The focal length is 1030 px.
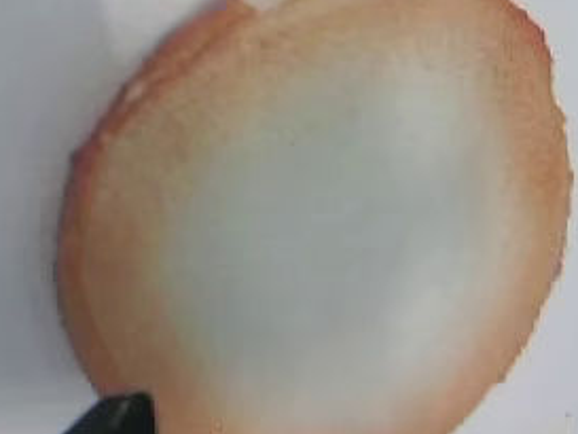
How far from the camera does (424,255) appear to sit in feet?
0.624

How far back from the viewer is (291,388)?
18.6 centimetres

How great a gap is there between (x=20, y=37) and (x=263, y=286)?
5.6 cm

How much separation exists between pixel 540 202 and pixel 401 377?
44 mm

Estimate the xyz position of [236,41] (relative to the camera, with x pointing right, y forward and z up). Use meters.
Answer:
(-0.008, 0.159, 0.027)

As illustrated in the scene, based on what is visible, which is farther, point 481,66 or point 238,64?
point 481,66

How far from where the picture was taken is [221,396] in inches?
7.03

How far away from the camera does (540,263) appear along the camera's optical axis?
0.205 meters

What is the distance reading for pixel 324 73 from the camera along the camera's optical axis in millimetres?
167

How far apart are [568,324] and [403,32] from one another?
0.086 meters

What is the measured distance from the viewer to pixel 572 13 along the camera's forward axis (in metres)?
0.195

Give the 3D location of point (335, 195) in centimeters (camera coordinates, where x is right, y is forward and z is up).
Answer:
(0.8, 17.6, 0.4)

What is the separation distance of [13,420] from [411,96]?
3.30 inches

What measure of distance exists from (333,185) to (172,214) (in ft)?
0.095

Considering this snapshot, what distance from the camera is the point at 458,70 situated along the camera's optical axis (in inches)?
7.05

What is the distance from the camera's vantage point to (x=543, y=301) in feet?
0.693

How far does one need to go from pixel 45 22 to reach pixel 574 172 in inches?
4.36

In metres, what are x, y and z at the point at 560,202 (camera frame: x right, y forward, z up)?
(0.054, 0.203, 0.003)

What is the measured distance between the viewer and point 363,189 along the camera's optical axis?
7.03 inches
